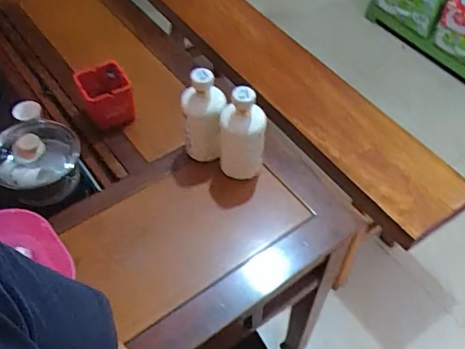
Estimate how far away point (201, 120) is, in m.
0.864
